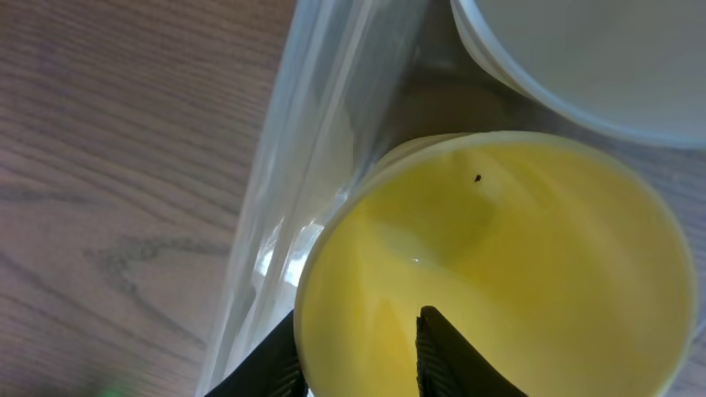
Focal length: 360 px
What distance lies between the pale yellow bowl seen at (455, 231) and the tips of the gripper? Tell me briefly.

Something like 6.4 cm.

